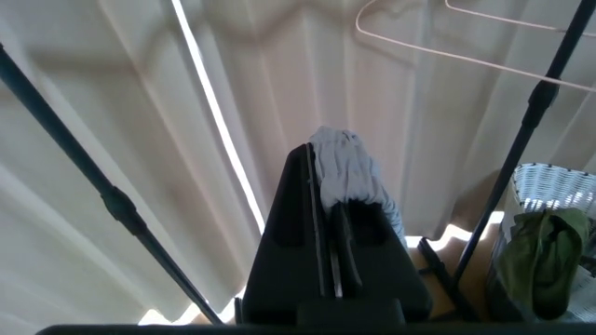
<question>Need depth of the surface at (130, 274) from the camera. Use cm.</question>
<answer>around 84.6 centimetres</answer>
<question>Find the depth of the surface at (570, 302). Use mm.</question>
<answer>around 676 millimetres</answer>
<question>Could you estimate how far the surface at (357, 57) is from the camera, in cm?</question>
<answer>around 60.4 centimetres</answer>
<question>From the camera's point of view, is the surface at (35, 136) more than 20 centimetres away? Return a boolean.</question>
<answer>true</answer>
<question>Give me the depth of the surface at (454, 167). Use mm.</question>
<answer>around 900 millimetres</answer>
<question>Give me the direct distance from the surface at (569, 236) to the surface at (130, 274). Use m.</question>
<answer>around 1.061 metres</answer>
